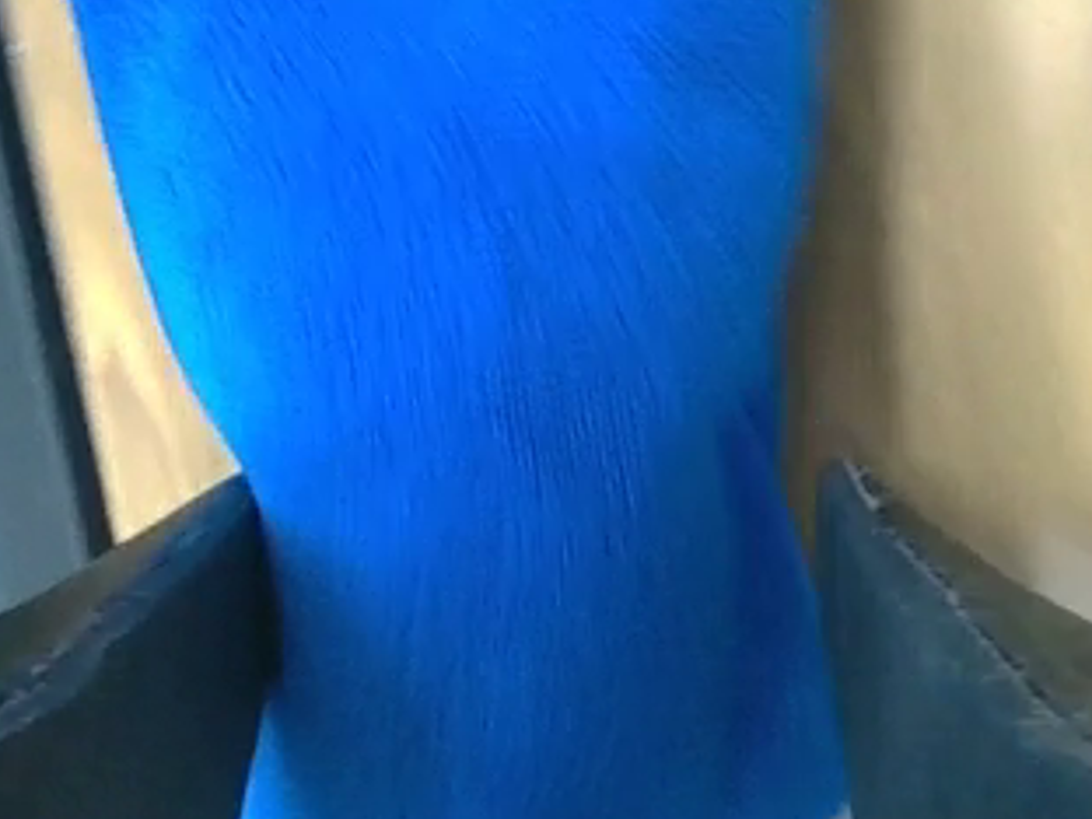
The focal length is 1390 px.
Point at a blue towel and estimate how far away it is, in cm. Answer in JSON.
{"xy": [456, 68], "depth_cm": 12.4}
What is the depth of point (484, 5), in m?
0.12
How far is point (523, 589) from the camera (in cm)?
13.0
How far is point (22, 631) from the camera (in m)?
0.10
